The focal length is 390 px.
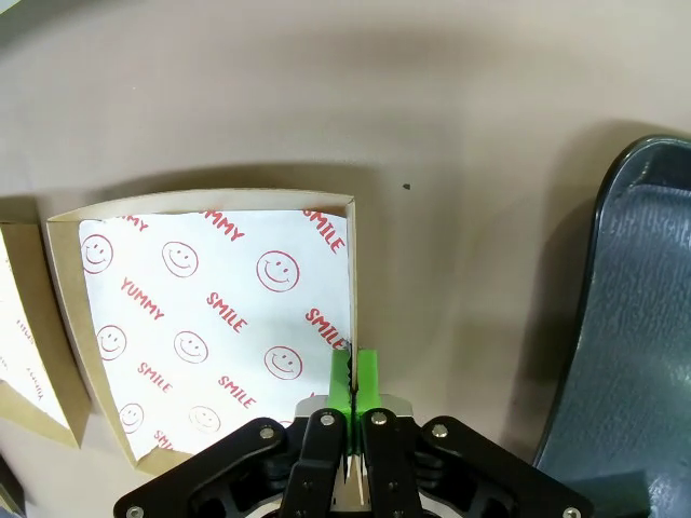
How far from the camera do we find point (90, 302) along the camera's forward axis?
0.518ft

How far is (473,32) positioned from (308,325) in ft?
0.416

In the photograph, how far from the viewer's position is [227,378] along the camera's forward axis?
16.6 centimetres

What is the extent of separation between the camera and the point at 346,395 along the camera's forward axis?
120 mm

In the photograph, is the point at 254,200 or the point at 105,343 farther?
the point at 105,343

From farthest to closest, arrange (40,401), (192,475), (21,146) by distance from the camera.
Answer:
(40,401) → (21,146) → (192,475)

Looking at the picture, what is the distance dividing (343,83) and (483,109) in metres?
0.050

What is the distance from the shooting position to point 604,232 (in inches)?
5.09

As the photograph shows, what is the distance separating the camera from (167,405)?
17.5 cm

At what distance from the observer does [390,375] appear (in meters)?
0.165

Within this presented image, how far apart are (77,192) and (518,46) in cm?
20.0

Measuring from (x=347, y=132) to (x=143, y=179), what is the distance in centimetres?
8.9

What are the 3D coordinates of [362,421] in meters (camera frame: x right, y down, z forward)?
(0.004, 0.042, 0.102)

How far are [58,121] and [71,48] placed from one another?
3.7 centimetres

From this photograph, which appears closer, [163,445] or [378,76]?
[378,76]

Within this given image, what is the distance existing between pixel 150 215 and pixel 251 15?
87 millimetres

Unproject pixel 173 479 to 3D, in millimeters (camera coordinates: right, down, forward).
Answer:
(-40, 49, 75)

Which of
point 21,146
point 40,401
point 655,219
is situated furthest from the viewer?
point 40,401

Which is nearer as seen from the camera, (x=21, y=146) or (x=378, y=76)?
(x=378, y=76)

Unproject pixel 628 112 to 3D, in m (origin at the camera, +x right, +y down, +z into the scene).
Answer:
(0.109, -0.060, 0.115)

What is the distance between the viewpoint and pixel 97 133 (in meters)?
0.144

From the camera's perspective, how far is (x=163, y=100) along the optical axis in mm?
137

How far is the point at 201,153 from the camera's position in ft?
0.467
